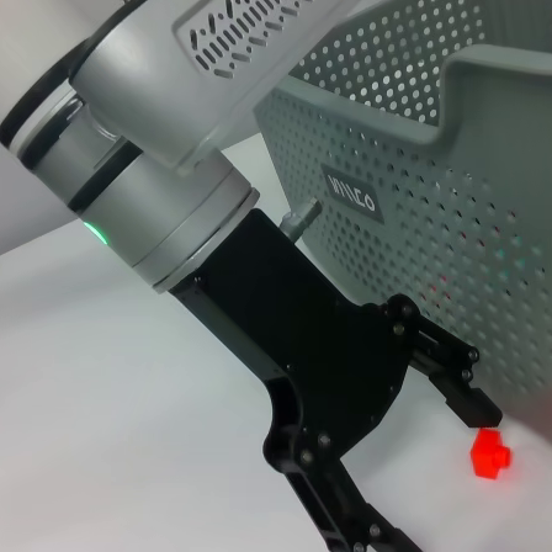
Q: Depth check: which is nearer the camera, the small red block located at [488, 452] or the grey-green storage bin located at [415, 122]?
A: grey-green storage bin
